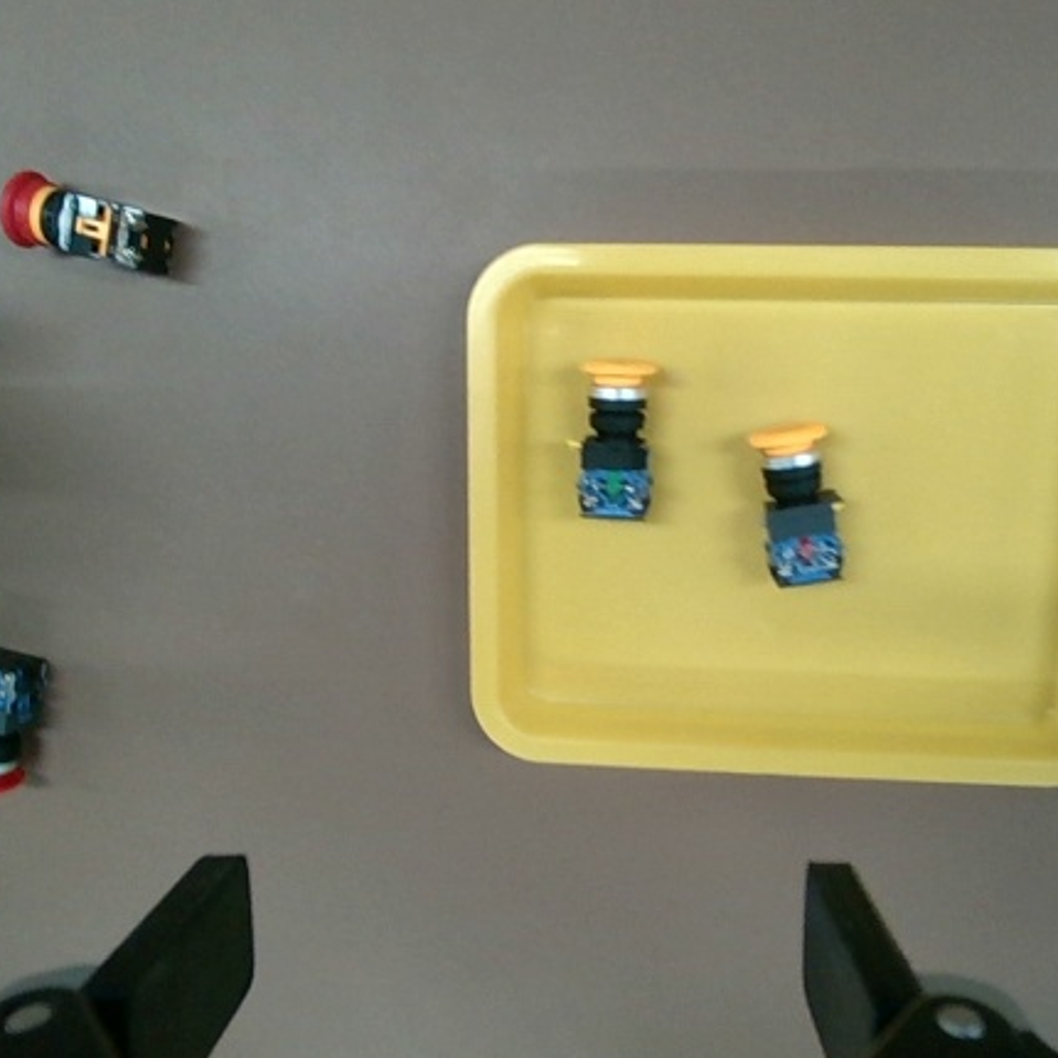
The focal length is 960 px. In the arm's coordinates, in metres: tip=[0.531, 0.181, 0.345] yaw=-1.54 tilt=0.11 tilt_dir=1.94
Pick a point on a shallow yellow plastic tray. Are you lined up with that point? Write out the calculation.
Shallow yellow plastic tray: at (985, 387)
Spot straight below the gripper: (645, 551)
Error right in the image: about 0.171 m
Error up in the image: about 0.084 m
Image right, in the arm's axes = (cos(yaw), sin(yaw)) = (cos(-1.54), sin(-1.54)) = (0.031, -1.000)
Image up, in the arm's axes = (-sin(yaw), cos(yaw)) = (1.000, 0.031)
Move = error right * image right + error up * image up = 0.171 * (0.031, -1.000) + 0.084 * (1.000, 0.031) = (0.089, -0.168) m
Target = tip + move = (0.531, 0.181) + (0.089, -0.168) = (0.620, 0.013) m
Distance to move = sqrt(0.089^2 + (-0.168)^2) = 0.190 m
Lined up (within 0.02 m)? 0.190 >= 0.02, so no
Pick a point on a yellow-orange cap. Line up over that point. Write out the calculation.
Yellow-orange cap: at (783, 439)
Spot straight below the gripper: (645, 551)
Error right in the image: about 0.069 m
Error up in the image: about 0.061 m
Image right, in the arm's axes = (cos(yaw), sin(yaw)) = (cos(-1.54), sin(-1.54)) = (0.031, -1.000)
Image up, in the arm's axes = (-sin(yaw), cos(yaw)) = (1.000, 0.031)
Move = error right * image right + error up * image up = 0.069 * (0.031, -1.000) + 0.061 * (1.000, 0.031) = (0.063, -0.067) m
Target = tip + move = (0.531, 0.181) + (0.063, -0.067) = (0.594, 0.114) m
Distance to move = sqrt(0.063^2 + (-0.067)^2) = 0.092 m
Lined up before the move (within 0.02 m)? 0.092 >= 0.02, so no
